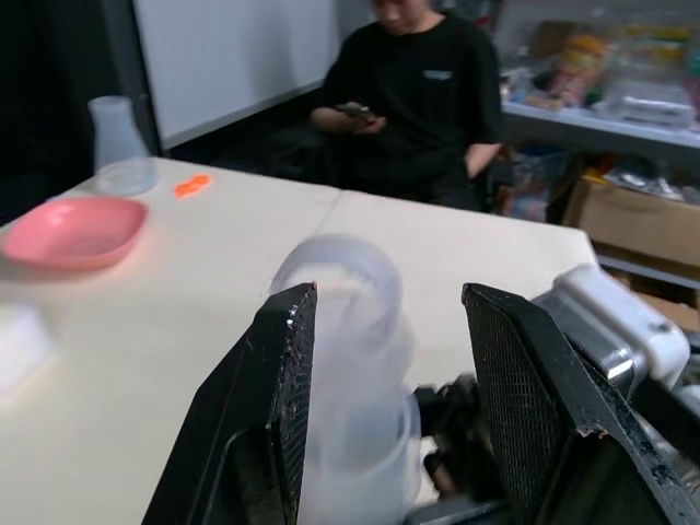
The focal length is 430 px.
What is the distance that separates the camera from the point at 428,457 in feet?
0.642

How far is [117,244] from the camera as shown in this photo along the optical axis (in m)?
0.550

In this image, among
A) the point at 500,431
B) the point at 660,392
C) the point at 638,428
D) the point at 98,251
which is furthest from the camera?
the point at 98,251

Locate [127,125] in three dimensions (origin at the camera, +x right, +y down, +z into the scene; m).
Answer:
(-0.331, -0.207, 0.636)

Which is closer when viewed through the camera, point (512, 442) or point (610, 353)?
point (512, 442)

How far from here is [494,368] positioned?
8.6cm

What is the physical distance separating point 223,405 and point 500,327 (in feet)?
0.170

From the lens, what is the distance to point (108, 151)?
63.7cm

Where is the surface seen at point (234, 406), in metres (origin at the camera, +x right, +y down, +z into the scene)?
(-0.017, 0.021, 0.063)

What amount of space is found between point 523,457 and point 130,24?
1079 mm

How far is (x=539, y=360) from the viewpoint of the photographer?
0.068 meters

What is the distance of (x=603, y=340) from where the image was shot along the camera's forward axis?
147mm

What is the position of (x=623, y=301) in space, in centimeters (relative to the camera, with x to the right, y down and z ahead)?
(9.9, 1.4, 15.5)

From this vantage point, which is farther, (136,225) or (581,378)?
(136,225)

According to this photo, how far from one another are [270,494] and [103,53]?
3.533ft

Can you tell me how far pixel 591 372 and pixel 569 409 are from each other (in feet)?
0.034

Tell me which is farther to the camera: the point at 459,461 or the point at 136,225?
the point at 136,225

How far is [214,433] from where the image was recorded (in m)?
0.060

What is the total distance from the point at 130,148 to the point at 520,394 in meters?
0.710

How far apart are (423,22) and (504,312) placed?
117.7 centimetres

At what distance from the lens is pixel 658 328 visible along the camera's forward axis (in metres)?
0.149

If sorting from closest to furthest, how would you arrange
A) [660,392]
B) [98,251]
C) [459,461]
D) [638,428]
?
[638,428] → [660,392] → [459,461] → [98,251]

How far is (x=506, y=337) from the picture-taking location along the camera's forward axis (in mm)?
79
